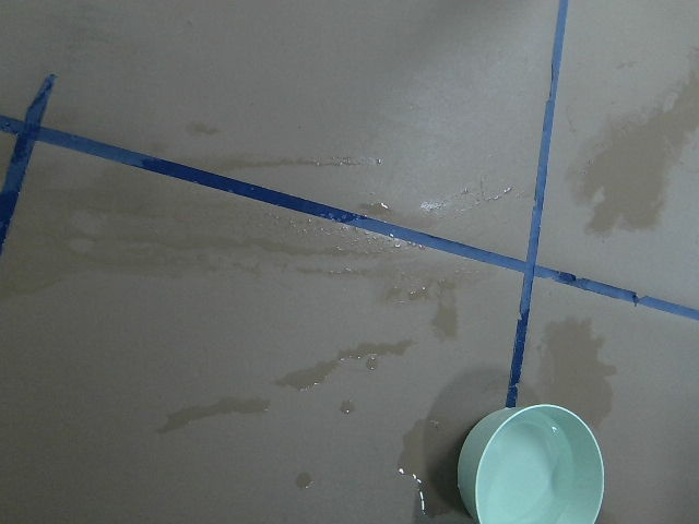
dist the point at 13,379 to the point at 173,357, in inches? Leave out the unit.
Answer: 3.7
Estimate the true distance between the point at 25,437 and the point at 260,354. Report lengths in inches. Leave out the unit.
Answer: 6.0
nearer the camera? the point at 362,241 or the point at 173,357
Answer: point at 173,357
